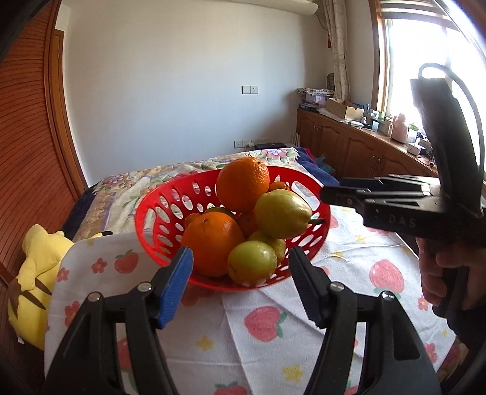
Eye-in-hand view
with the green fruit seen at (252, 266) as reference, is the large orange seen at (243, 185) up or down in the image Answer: up
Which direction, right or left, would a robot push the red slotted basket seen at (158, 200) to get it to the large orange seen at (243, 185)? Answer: right
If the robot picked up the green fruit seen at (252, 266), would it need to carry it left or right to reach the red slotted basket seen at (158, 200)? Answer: left
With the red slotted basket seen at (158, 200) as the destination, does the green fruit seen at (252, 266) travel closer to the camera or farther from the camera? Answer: farther
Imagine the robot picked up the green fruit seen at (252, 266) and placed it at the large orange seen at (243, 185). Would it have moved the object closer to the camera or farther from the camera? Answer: farther
